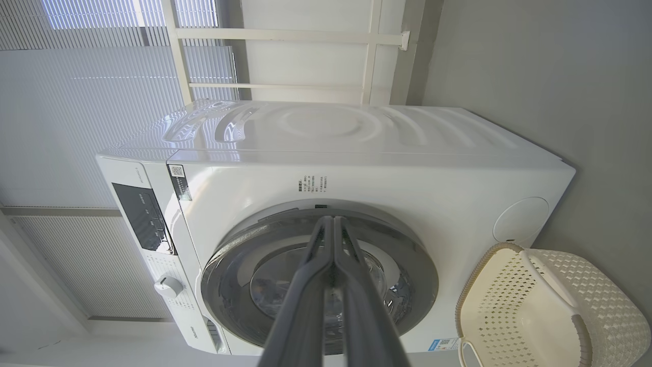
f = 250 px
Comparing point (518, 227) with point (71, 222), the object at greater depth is point (71, 222).
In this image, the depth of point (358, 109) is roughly 25 inches.
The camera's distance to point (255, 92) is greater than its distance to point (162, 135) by 25 inches.
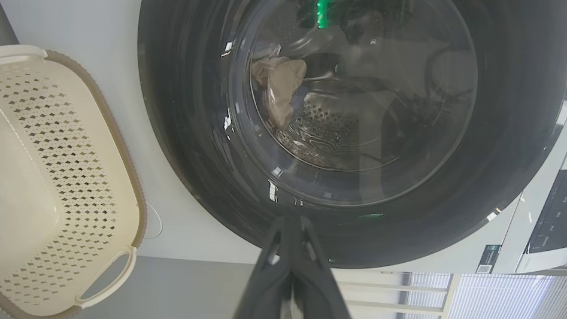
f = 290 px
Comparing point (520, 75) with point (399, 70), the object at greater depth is point (399, 70).
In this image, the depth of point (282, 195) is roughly 16 inches.
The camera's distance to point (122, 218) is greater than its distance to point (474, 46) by 7 inches.
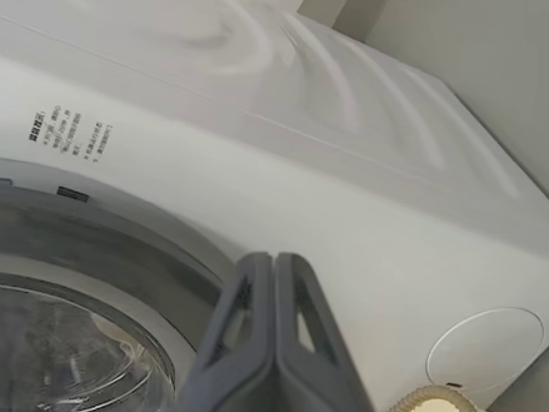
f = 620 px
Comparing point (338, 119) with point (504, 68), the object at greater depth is point (504, 68).
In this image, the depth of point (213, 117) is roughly 15 inches.
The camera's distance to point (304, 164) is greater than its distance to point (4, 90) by 2 inches.
